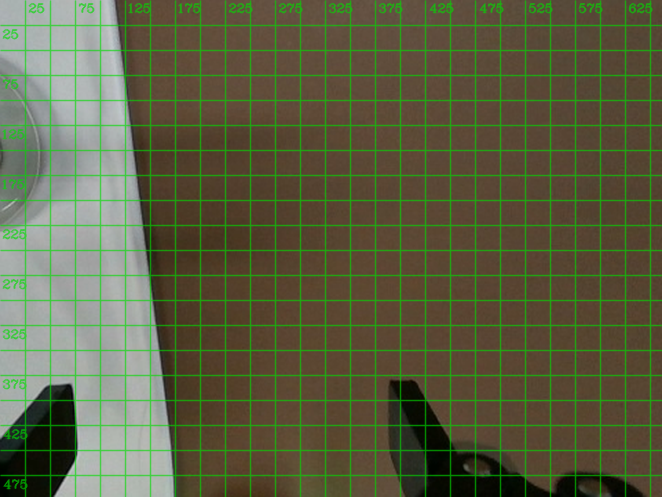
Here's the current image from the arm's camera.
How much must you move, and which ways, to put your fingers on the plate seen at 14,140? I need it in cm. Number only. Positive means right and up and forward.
[-23.4, +7.3, +36.9]
